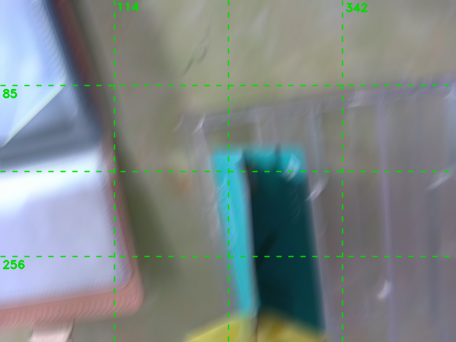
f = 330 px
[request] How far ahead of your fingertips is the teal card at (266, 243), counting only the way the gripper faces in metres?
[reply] 0.031 m.
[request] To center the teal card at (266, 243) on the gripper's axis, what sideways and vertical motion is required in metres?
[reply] Right 0.005 m / up 0.010 m.
